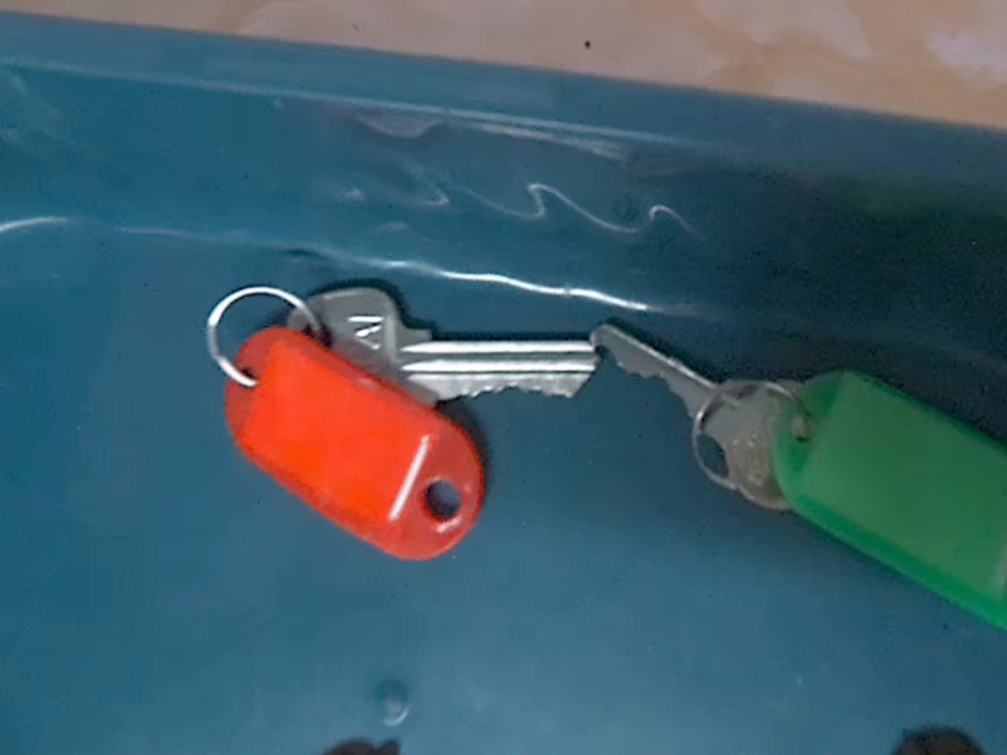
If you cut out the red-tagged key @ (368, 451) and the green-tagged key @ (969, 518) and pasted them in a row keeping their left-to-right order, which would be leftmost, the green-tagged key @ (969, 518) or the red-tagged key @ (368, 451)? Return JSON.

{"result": "the red-tagged key"}

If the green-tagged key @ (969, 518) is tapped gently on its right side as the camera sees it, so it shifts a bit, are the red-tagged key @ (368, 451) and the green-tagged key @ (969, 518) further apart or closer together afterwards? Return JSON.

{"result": "closer together"}

